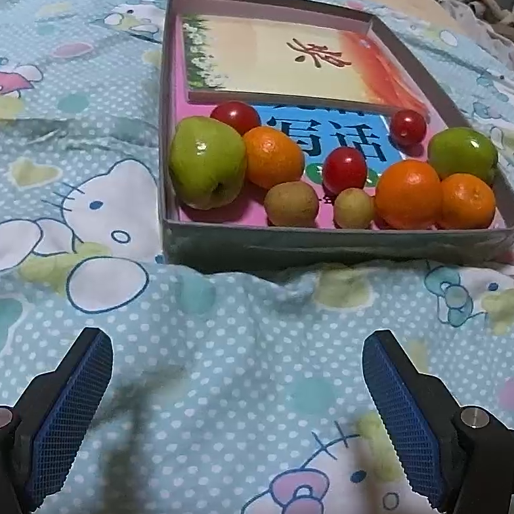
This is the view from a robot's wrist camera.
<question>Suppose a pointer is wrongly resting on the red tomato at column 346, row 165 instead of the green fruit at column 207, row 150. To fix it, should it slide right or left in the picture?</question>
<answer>left</answer>
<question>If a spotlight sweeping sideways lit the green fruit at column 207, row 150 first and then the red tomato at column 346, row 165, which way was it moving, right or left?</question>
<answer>right</answer>
